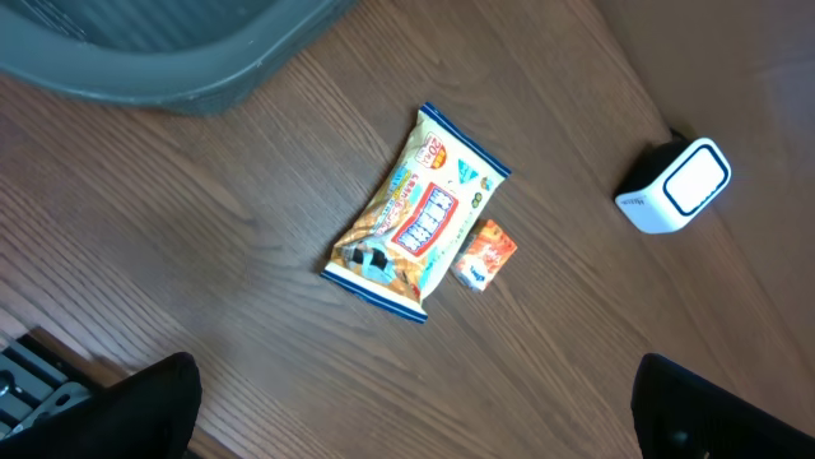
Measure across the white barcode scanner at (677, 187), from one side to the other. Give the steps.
Real size ≈ 10.4 cm
Opposite edges: (647, 155), (699, 210)
Size in the image = √((699 - 647)² + (210 - 155)²) = 76 px
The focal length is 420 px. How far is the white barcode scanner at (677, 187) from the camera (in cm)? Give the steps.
Distance = focal length × real size / size in the image = 420 × 10.4 / 76 = 57.5 cm
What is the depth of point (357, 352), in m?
0.47
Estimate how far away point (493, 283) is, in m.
0.53
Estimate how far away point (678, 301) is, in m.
0.66
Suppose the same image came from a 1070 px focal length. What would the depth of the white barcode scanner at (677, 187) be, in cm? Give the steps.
Distance = focal length × real size / size in the image = 1070 × 10.4 / 76 = 146.4 cm
